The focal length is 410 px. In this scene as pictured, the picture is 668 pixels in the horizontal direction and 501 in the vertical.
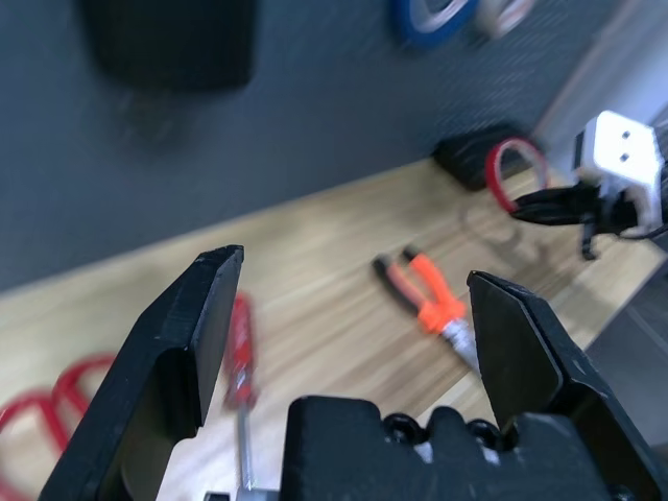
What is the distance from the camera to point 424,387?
32.0 cm

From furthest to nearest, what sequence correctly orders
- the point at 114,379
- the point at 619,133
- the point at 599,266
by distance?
the point at 599,266 > the point at 619,133 > the point at 114,379

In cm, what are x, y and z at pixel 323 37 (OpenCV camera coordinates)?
(-0.7, -17.1, 32.1)

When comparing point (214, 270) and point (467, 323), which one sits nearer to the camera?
point (214, 270)

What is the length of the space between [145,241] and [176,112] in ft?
0.361

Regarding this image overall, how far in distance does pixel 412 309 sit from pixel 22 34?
1.051ft

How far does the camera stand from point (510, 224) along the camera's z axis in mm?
485

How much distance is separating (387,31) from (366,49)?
0.084 ft

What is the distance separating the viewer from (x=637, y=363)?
1.111 meters

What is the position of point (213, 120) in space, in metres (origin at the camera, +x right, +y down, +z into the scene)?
(-0.087, -0.098, 0.301)

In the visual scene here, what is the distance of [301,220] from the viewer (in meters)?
0.430

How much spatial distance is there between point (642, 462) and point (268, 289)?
1.048ft

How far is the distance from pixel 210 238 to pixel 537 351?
0.331m

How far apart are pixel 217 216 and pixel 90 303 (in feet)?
0.401

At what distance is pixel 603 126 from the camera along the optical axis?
0.338 meters

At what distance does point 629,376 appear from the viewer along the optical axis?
3.524ft

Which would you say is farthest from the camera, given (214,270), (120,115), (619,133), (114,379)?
(619,133)

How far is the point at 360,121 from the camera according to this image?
1.379ft

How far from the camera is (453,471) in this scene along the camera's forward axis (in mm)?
54

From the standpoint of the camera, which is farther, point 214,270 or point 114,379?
point 214,270

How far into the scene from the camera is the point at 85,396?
0.895 feet

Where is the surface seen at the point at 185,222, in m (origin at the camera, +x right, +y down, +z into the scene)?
(-0.124, -0.026, 0.346)
